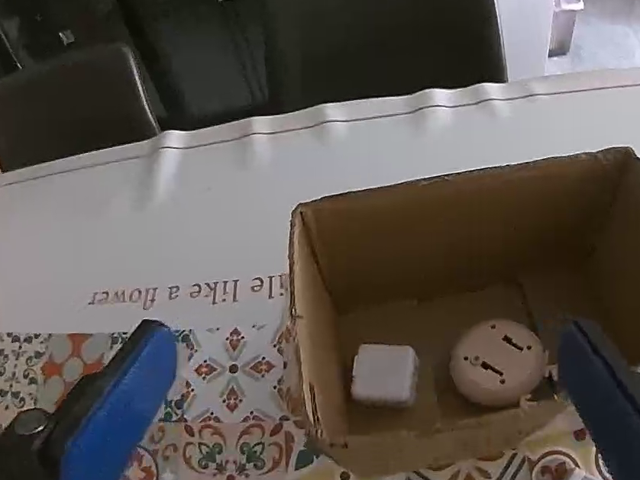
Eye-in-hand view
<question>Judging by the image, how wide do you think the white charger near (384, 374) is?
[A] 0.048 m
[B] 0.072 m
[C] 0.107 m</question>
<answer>A</answer>
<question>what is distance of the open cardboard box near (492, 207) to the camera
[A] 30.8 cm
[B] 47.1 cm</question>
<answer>A</answer>
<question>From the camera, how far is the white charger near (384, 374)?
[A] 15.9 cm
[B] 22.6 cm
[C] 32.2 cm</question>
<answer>C</answer>
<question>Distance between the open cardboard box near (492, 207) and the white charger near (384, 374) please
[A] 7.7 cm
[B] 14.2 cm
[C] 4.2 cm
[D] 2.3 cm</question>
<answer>B</answer>
